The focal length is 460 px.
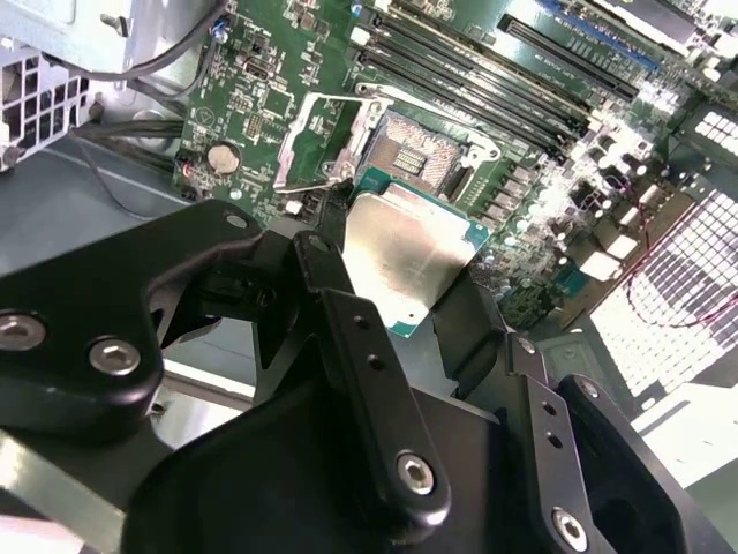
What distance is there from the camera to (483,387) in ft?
0.38

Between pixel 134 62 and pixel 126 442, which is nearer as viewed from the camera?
pixel 126 442

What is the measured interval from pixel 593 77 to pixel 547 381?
21.9 centimetres

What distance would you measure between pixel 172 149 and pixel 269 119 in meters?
0.08

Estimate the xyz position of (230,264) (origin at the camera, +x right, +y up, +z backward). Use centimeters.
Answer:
(-3.1, 0.2, -10.2)

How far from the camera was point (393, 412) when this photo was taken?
0.07m

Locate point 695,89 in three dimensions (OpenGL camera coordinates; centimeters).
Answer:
(19.8, 11.1, -27.2)

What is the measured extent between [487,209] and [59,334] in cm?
29.0

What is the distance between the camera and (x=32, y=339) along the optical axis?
0.06m

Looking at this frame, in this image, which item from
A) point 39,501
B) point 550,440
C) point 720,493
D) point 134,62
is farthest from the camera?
point 720,493

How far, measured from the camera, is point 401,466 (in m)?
0.06

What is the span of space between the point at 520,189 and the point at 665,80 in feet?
0.34

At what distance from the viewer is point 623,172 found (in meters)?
0.30

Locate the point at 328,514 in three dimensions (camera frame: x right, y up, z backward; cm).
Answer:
(-0.5, -3.2, -6.1)

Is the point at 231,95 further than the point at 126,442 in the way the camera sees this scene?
Yes

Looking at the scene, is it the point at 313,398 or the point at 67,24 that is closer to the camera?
the point at 313,398

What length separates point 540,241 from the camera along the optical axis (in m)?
0.34

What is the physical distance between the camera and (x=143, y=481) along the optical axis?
0.194ft

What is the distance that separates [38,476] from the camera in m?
0.06

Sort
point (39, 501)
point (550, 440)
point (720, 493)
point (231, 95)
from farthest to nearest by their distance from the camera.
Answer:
point (720, 493) → point (231, 95) → point (550, 440) → point (39, 501)

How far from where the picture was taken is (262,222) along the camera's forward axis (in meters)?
0.34

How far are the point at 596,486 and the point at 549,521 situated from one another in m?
0.04

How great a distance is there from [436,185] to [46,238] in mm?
234
